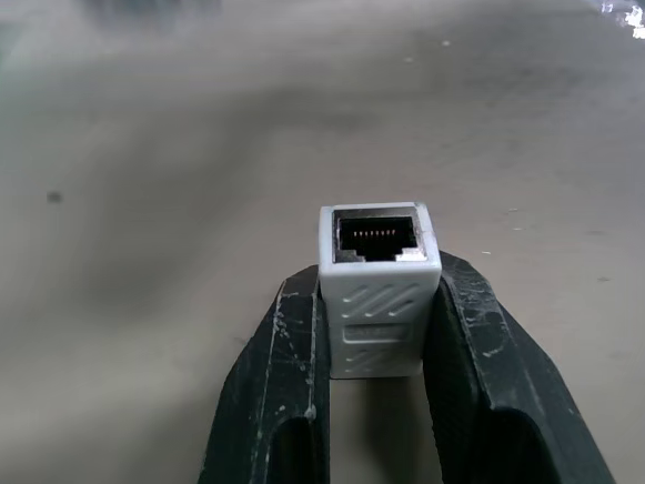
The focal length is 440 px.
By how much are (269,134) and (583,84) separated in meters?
0.125

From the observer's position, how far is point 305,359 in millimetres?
65

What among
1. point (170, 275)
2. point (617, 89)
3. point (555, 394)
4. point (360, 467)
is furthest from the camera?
point (617, 89)

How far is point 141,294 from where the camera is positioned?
0.111m

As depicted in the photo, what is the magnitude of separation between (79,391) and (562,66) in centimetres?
20.4

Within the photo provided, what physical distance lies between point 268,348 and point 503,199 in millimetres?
93

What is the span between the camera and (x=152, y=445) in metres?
0.087

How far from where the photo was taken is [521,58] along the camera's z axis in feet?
0.607

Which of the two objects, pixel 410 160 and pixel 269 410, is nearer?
pixel 269 410

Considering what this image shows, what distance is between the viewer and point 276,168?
14.5cm

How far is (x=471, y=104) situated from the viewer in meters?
0.165

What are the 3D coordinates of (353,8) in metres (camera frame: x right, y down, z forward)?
(0.016, -0.118, 0.221)

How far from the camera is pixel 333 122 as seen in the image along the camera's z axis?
6.33 inches

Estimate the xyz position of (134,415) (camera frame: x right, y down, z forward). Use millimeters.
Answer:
(-39, 36, 91)

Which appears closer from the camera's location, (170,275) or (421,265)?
(421,265)

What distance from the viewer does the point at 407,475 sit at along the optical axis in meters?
0.082

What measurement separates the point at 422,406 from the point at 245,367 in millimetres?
43

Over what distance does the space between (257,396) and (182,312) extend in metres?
0.051

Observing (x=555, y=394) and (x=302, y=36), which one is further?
(x=302, y=36)

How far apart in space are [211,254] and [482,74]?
0.133 meters

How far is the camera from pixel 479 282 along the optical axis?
0.256 ft

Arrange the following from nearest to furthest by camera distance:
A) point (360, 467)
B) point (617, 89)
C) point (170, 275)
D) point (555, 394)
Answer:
point (555, 394) → point (360, 467) → point (170, 275) → point (617, 89)

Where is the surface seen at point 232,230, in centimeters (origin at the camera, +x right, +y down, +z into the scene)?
(-2.5, -0.3, 12.5)
